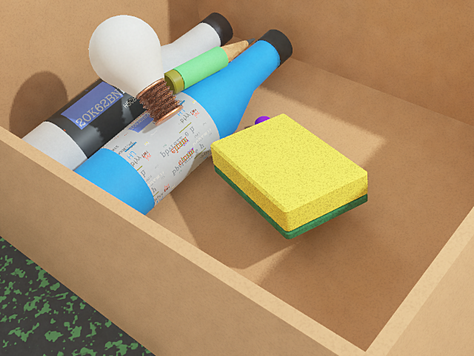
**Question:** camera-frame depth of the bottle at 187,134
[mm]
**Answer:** 510 mm

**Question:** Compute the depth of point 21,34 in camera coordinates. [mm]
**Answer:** 534 mm

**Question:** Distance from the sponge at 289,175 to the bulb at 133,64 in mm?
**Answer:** 134 mm

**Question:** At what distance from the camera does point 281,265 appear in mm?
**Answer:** 474 mm

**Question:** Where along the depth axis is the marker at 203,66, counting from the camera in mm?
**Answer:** 520 mm

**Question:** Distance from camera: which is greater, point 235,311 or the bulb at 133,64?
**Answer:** The bulb at 133,64

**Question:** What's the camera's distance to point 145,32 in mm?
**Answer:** 478 mm

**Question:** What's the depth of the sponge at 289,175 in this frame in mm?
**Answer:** 458 mm

